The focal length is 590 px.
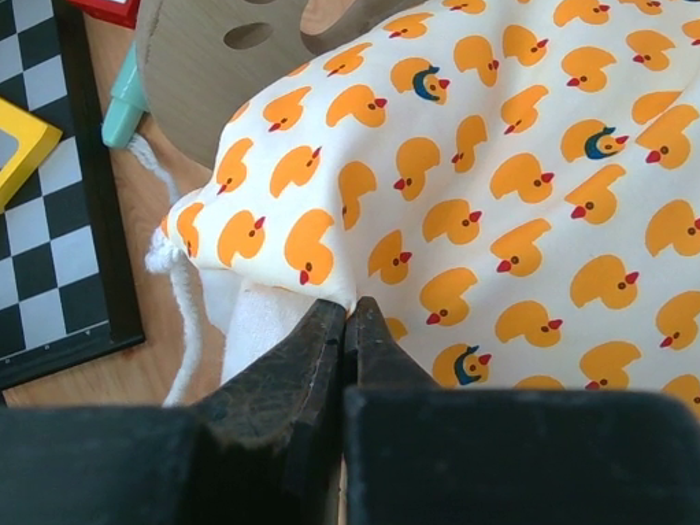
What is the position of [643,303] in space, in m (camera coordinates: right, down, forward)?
(0.087, 0.012, 0.170)

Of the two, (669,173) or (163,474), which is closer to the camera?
(163,474)

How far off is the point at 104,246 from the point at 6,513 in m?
0.430

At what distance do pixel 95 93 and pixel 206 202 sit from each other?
36.5 centimetres

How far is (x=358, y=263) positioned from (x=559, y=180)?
6.7 cm

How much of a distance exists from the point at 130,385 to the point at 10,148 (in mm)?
203

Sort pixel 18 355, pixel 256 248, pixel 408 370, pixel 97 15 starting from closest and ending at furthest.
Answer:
pixel 408 370
pixel 256 248
pixel 18 355
pixel 97 15

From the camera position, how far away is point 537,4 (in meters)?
0.189

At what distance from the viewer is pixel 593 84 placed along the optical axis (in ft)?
0.581

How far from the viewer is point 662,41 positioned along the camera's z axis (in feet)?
0.592

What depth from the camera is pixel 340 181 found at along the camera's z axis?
158 mm

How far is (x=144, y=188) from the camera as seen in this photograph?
46.0cm

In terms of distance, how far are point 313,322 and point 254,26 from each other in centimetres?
14.8

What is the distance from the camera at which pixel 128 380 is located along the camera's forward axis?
445 millimetres

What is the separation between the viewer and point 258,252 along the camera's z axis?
0.524 ft

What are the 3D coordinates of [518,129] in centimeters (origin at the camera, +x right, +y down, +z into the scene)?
(5.3, -4.1, 17.9)

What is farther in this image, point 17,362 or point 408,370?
point 17,362

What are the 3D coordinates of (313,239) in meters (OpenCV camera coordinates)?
(-0.009, -0.006, 0.153)

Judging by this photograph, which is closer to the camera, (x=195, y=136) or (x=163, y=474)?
(x=163, y=474)

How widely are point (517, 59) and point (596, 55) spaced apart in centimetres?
2.5

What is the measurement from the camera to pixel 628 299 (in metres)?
0.171

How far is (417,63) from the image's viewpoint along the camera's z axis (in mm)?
173

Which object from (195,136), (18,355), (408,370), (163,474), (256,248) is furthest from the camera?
(18,355)
